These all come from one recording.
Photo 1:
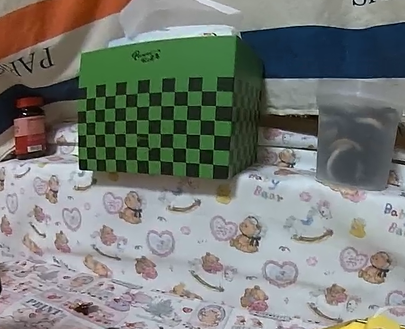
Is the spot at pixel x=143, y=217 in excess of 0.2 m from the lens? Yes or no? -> yes
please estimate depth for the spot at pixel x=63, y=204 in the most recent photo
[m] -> Around 0.386 m.
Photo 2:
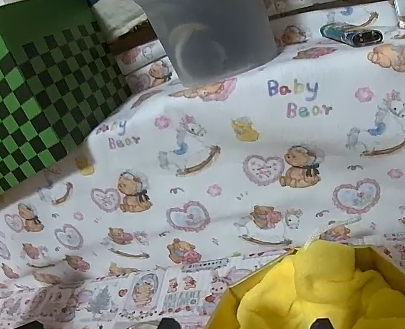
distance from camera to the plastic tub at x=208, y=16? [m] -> Maybe 0.197 m.
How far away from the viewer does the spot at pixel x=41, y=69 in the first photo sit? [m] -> Looks like 0.433 m.
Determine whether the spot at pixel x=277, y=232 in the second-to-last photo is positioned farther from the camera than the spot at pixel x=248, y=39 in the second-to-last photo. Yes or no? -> no
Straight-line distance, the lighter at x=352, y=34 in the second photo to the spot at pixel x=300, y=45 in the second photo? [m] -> About 0.055 m apart.
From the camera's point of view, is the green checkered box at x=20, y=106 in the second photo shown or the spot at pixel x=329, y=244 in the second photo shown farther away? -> It's the green checkered box at x=20, y=106 in the second photo shown.
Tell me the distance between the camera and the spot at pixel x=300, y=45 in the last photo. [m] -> Depth: 0.234 m.
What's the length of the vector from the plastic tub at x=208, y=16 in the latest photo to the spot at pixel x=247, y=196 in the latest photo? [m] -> The distance is about 0.132 m.
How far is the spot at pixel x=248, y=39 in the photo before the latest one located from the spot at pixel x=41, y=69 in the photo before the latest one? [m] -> Around 0.304 m, point to point.
